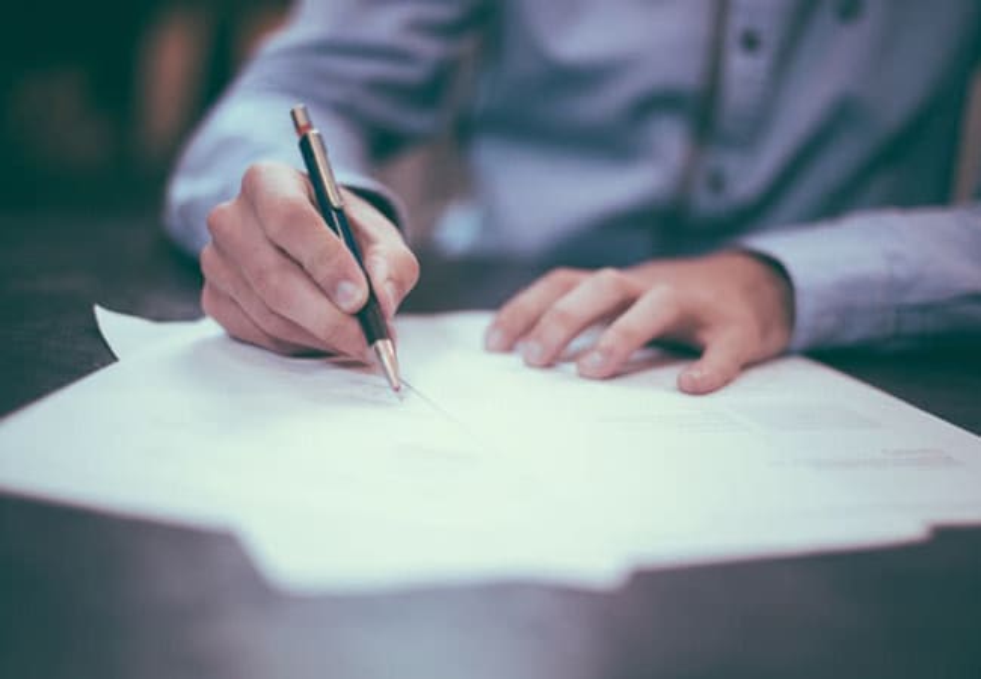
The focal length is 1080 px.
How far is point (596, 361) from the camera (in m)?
0.476
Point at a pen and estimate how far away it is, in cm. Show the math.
Location: (344, 231)
Opposite edges: (299, 104), (399, 388)
Span in the image = √((399 − 299)² + (388 − 104)²) = 301 px
Physical span ≈ 13.0 cm
Distance = focal length × physical span ÷ span in the image = 1080 × 13.0 ÷ 301 = 46.6 cm
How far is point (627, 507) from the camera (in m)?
0.356
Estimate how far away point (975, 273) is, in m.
0.572
